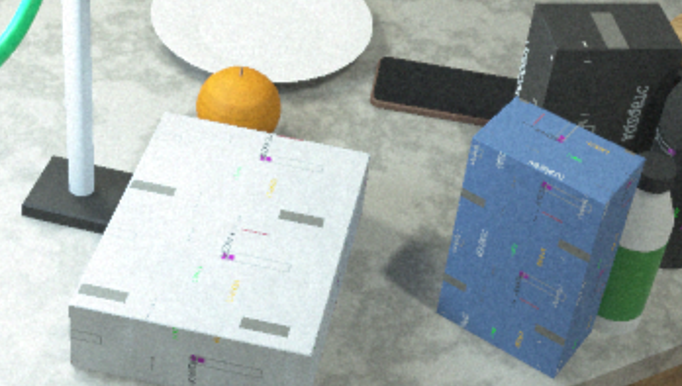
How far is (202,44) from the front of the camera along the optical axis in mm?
1231

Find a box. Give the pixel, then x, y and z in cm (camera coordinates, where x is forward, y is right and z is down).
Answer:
(535,234), at (91.6, 13.1, 2.8)

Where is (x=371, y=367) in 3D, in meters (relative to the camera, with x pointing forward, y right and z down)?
(0.972, 0.022, 0.123)

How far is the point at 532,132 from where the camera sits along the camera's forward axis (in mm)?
914

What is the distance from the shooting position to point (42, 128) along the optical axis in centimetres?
113.1

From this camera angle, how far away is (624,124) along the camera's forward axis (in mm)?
1065

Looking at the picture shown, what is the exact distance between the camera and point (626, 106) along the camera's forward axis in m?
1.053

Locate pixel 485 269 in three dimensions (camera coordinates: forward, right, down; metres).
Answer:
(0.962, 0.101, 0.054)

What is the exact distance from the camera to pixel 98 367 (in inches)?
37.11

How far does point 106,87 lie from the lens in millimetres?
1180

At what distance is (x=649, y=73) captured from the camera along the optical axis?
103.4cm
